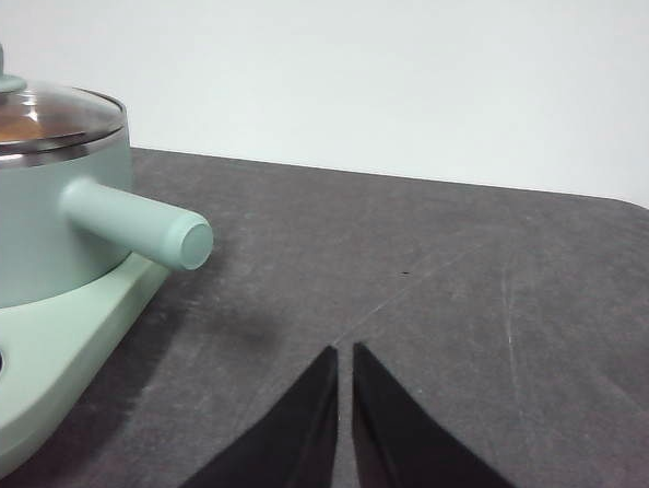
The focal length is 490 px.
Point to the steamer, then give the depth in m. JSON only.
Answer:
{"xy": [39, 223], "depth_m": 0.271}

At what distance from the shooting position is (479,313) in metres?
0.415

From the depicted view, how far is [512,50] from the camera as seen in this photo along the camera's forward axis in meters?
0.625

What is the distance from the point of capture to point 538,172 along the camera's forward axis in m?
0.691

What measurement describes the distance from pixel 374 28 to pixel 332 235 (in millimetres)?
291

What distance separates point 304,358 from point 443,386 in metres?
0.097

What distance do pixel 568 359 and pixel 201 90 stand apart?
56.4 centimetres

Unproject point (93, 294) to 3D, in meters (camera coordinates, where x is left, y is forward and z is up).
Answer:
(0.136, 0.298, -0.030)

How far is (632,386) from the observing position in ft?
1.135

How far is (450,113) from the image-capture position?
2.190ft

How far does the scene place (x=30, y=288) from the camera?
0.282 m

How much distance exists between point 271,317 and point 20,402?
0.188m

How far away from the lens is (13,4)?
0.663m

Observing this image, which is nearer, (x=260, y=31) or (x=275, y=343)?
(x=275, y=343)

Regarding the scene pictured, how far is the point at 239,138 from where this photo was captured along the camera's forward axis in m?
0.714

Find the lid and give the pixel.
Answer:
(50,116)

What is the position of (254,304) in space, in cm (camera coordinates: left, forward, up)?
(5.7, 39.9, -4.9)

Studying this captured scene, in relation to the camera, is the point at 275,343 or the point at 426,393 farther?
the point at 275,343

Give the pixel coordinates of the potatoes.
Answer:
(12, 125)

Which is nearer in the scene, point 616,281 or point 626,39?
point 616,281
